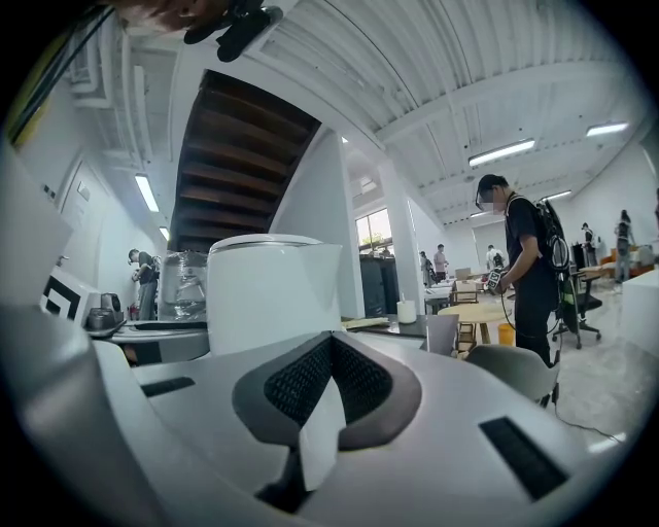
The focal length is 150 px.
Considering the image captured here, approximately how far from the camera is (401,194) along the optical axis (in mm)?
1898

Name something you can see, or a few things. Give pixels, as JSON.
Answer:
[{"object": "thin white strip", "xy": [316, 437]}]

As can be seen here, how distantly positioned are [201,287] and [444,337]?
5.335ft

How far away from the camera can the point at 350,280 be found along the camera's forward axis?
127.6 centimetres

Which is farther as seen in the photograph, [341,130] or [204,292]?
[341,130]

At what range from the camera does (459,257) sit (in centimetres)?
493.2

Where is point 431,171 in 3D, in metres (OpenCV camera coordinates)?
(2.092, -1.840, 2.656)

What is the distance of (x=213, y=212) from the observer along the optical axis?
180.0 cm

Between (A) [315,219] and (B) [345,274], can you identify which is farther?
(A) [315,219]

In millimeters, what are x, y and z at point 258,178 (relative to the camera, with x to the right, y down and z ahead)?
(-934, -1051, 1777)

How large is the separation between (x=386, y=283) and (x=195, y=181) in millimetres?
2722

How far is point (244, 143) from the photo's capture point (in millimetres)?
1372

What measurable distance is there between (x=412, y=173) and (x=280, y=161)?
8.502 feet

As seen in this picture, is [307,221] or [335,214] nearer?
[335,214]

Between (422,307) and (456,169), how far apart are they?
298.0cm

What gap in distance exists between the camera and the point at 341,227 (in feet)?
4.493

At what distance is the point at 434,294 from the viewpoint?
188.7 cm

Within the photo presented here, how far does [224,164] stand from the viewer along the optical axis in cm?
144.1
